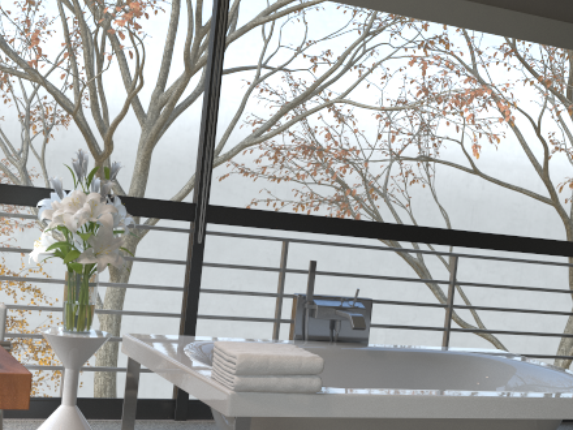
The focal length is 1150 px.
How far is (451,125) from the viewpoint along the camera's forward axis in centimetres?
808

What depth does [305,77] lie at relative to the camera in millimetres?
7637

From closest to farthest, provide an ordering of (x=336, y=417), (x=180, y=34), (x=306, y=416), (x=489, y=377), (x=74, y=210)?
(x=306, y=416), (x=336, y=417), (x=74, y=210), (x=489, y=377), (x=180, y=34)

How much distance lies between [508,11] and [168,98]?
12.7 metres

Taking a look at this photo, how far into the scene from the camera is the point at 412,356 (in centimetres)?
544

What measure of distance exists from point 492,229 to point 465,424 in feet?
12.7

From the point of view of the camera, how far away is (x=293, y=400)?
395cm

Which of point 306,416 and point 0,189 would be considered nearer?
point 306,416

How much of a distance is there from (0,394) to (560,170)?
6598mm

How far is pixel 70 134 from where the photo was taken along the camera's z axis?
23.3 feet

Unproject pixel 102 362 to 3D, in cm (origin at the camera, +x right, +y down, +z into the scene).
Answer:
(-286, 232, 1842)

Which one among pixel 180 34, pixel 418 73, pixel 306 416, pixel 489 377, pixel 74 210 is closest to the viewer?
pixel 306 416

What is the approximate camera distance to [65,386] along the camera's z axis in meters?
5.12

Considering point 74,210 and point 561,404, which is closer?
point 561,404

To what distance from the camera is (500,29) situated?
20.9ft

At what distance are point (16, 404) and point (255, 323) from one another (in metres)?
4.63

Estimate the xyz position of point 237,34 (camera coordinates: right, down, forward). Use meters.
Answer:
(-0.75, -2.83, 18.44)

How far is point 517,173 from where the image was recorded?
27.7 feet

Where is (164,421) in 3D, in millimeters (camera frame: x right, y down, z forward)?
(-594, 1016, 5748)

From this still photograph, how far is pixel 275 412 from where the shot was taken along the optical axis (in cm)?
392

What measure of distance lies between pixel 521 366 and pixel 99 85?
43.0ft

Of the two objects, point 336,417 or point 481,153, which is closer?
point 336,417

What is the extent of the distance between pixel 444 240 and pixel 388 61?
196 cm
